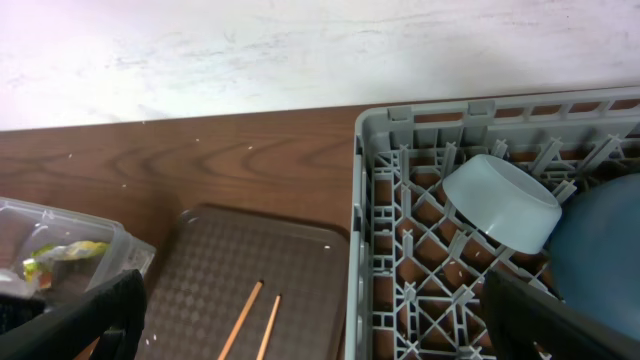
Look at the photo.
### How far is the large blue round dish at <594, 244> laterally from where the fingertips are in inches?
About 9.9 inches right, I think.

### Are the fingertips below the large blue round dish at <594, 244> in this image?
Yes.

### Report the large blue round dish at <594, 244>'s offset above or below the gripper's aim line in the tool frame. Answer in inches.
Move 4.1 inches down.

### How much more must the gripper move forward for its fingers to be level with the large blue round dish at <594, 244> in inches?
6.7 inches forward.

